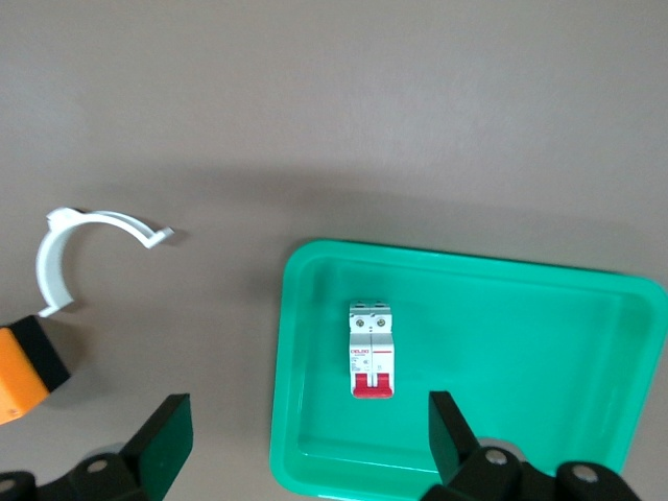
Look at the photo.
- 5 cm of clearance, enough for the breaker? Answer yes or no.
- Yes
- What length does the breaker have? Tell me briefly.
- Probably 7.6 cm.
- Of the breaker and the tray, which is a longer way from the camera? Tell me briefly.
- The tray is deeper.
